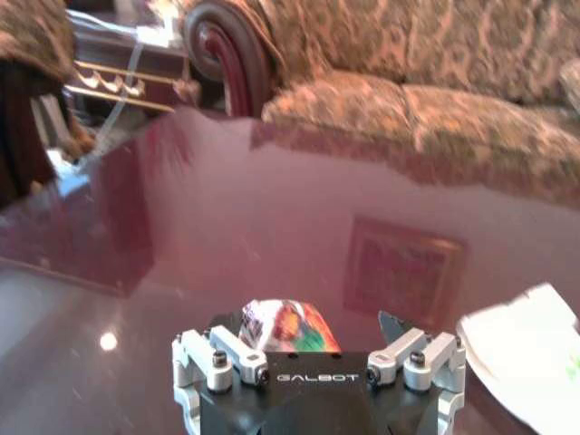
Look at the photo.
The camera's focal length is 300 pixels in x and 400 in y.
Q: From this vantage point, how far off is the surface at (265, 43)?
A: roughly 103.7 cm
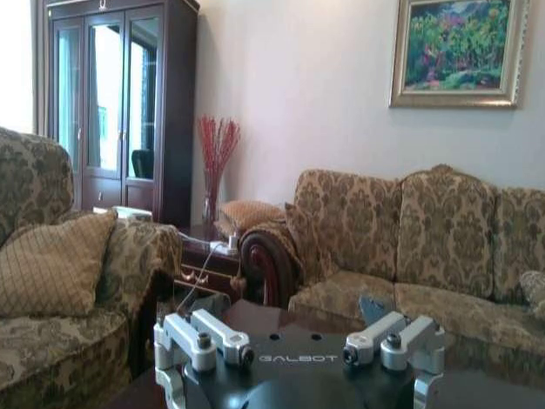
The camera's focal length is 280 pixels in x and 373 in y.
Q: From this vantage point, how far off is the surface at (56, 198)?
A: roughly 137.7 cm
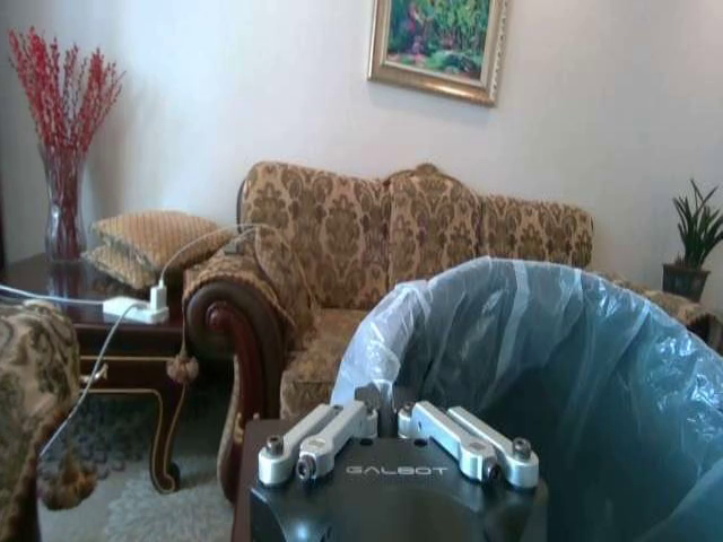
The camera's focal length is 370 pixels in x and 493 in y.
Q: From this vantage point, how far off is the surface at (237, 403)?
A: roughly 122.8 cm
